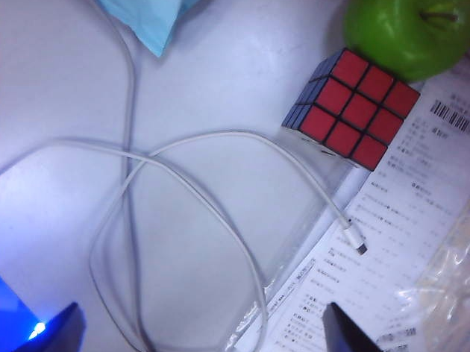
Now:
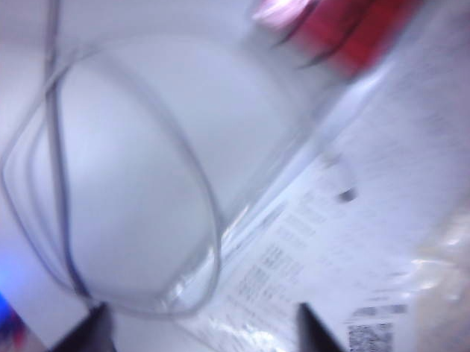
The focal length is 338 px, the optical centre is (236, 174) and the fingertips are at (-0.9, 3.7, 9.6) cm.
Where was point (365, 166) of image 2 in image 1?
[370, 227]
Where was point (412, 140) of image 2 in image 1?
[400, 204]
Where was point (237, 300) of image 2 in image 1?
[284, 344]
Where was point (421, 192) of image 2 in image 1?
[412, 241]
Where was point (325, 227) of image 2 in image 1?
[346, 276]
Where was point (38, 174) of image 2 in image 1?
[114, 259]
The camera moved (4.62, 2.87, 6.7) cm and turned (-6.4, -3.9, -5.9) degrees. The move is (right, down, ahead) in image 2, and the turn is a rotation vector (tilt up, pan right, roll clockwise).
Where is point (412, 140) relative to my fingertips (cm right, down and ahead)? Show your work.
Same point in image 1: (400, 204)
Lens distortion: small
Without the rotation = (400, 204) rotated by (6.4, 3.9, 5.9) degrees = (426, 185)
Disparity in y = 185 - 140 = 45 px
Pixels from centre = 185 - 174 = 11 px
Depth = (focal length * move down - pixels from centre * move ahead) / disparity = (338 * 2.87 - 11 * 6.7) / 45 = (970.06 - 73.7) / 45 = 896.36 / 45 = 19.9 cm
Right of the camera = (x - centre x) * depth / focal length = (412 - 236) * 19.9 / 338 = 10.4 cm
Down from the camera = (y - centre y) * depth / focal length = (140 - 174) * 19.9 / 338 = -2.0 cm
Offset = (right, down, depth) - fingertips = (10.4, -2.0, 19.9) - (-0.9, 3.7, 9.6) = (11.3, -5.7, 10.3) cm
Would closing now pinch that exact spot? no
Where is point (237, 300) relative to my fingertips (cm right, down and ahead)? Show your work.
Same point in image 1: (284, 344)
Lens distortion: small
Without the rotation = (284, 344) rotated by (6.4, 3.9, 5.9) degrees = (290, 305)
Disparity in x = 290 - 237 = 53 px
Pixels from centre = 290 - 236 = 54 px
Depth = (focal length * move right - pixels from centre * move ahead) / disparity = (338 * 4.62 - 54 * 6.7) / 53 = (1561.56 - 361.8) / 53 = 1199.76 / 53 = 22.6 cm
Right of the camera = (x - centre x) * depth / focal length = (237 - 236) * 22.6 / 338 = 0.1 cm
Down from the camera = (y - centre y) * depth / focal length = (300 - 174) * 22.6 / 338 = 8.4 cm
Offset = (right, down, depth) - fingertips = (0.1, 8.4, 22.6) - (-0.9, 3.7, 9.6) = (1.0, 4.7, 13.0) cm
Would closing now pinch that exact spot? no
